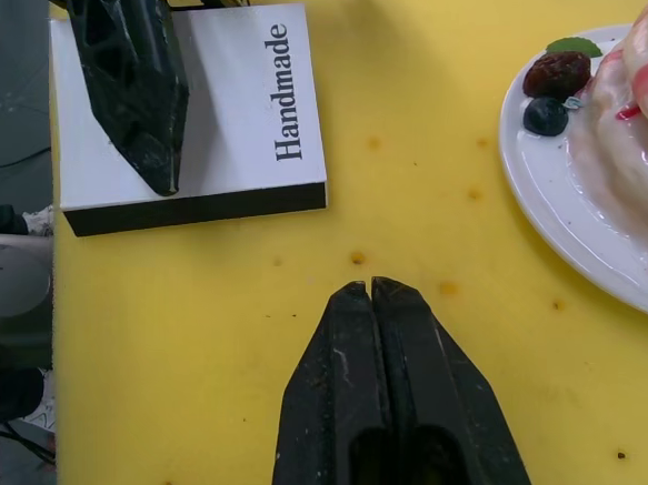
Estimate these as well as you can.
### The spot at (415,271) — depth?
around 0.138 meters

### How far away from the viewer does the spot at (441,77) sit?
around 0.174 meters

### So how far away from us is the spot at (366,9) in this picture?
around 0.195 meters

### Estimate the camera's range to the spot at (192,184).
around 0.139 meters

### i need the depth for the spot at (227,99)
around 0.145 meters

